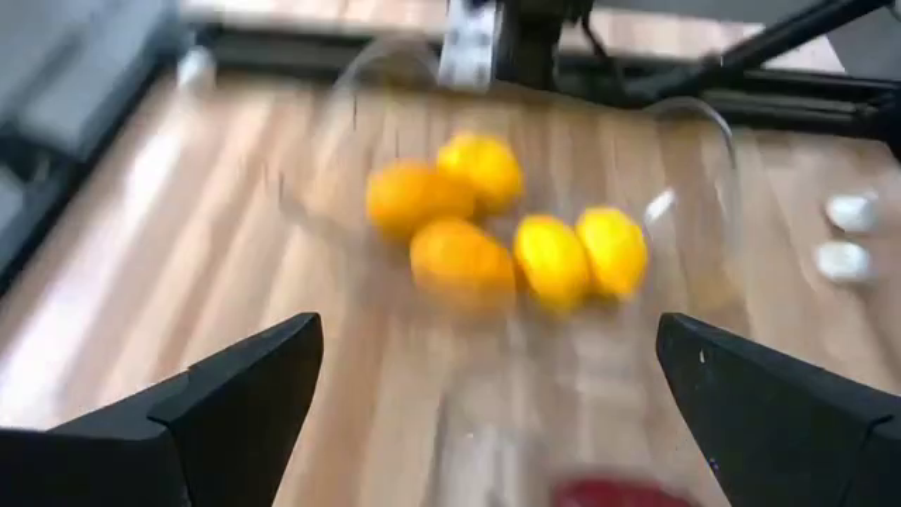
If I stand where the camera is, which way do I move my hand to go from the small white garlic seen at (x=842, y=258) to the orange lemon-like fruit seen at (x=611, y=234), right or left?
A: left
B: right
Answer: A
If a cover slid in from the right edge of the image, would the small white garlic seen at (x=842, y=258) be hidden before or after the orange lemon-like fruit seen at (x=611, y=234)?
A: before
B: after
Answer: A
